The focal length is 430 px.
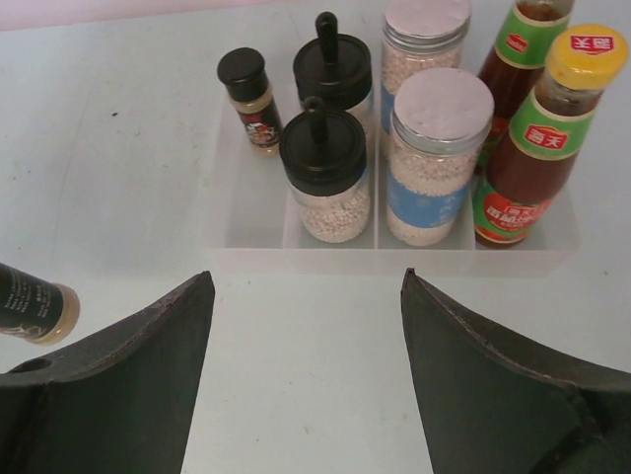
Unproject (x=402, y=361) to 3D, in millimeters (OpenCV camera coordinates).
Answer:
(69, 99, 339)

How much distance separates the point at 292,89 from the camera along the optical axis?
47.3 centimetres

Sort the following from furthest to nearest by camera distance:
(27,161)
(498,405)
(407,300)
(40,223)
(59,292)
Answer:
(27,161)
(40,223)
(59,292)
(407,300)
(498,405)

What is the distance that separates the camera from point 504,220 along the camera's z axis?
0.314m

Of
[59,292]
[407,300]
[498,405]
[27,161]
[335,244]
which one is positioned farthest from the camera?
[27,161]

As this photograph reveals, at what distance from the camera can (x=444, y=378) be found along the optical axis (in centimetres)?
10.4

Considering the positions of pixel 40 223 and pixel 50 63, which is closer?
pixel 40 223

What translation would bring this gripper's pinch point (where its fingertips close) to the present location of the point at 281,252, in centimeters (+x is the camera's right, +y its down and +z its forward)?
(-2.3, -0.5, 18.6)

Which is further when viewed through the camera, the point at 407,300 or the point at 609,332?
the point at 609,332

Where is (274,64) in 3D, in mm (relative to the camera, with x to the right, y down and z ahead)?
(-48, -200, 493)

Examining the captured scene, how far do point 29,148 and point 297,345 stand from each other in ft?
1.316

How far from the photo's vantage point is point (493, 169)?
287 millimetres

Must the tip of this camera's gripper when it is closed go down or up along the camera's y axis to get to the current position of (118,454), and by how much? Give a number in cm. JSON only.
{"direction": "down", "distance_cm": 2.2}

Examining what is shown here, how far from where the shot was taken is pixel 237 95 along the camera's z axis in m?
0.356

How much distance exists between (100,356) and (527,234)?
339mm

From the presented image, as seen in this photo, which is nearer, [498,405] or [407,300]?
[498,405]

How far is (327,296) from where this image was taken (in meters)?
0.369

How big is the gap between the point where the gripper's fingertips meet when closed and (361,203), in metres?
0.199

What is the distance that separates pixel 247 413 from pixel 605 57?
325 mm

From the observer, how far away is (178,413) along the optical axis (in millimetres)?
110

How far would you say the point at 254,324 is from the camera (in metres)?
0.368

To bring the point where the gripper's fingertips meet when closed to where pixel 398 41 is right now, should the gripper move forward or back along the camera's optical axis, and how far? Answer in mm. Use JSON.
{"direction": "forward", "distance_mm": 134}

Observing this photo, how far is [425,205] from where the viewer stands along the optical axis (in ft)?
0.991

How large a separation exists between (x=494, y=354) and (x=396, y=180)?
223 millimetres

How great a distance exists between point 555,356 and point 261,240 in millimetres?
332

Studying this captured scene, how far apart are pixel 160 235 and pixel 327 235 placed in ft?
0.564

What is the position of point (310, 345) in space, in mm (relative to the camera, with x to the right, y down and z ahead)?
(-5, 90, 354)
